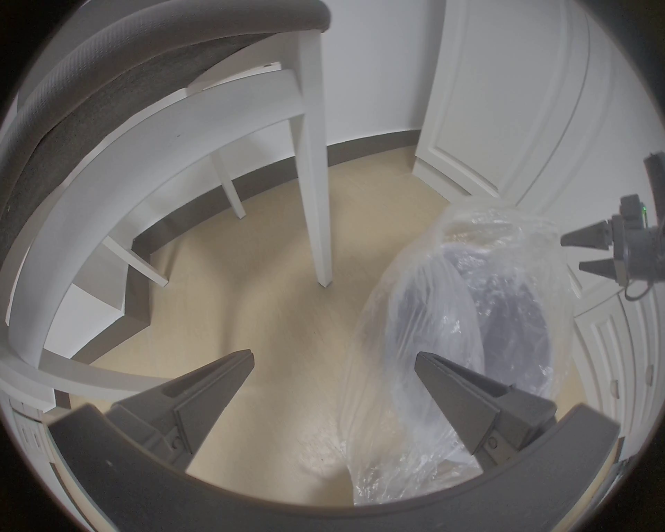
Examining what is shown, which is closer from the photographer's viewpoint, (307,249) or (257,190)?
(307,249)

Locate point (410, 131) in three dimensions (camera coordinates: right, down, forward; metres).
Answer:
(0.394, -0.678, 0.725)

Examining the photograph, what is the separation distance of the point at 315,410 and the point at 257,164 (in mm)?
716

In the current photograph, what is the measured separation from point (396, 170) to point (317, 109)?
654 millimetres

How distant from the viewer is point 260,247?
1.568 ft

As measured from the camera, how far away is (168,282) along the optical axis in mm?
423

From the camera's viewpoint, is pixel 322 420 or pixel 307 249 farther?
pixel 307 249

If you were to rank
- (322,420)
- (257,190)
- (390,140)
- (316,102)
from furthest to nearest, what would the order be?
(390,140)
(257,190)
(322,420)
(316,102)

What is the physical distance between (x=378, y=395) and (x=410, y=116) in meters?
1.081

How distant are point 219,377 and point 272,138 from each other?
67.7 cm

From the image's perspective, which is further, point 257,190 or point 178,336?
point 257,190

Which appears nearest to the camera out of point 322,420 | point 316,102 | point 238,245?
point 316,102

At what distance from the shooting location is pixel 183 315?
14.89 inches

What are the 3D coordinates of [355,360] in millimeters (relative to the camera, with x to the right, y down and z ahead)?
(48, 191, 340)

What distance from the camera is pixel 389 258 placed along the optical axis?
458 millimetres

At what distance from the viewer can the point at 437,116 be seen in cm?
41.1

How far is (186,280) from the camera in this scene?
42.9cm

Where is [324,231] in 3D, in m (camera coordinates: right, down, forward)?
(-0.011, -0.052, 0.265)

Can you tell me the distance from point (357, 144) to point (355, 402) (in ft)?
2.894

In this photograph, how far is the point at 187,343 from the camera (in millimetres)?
344

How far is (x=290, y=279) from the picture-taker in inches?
16.94

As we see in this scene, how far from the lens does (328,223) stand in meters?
0.258

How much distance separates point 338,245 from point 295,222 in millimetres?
153
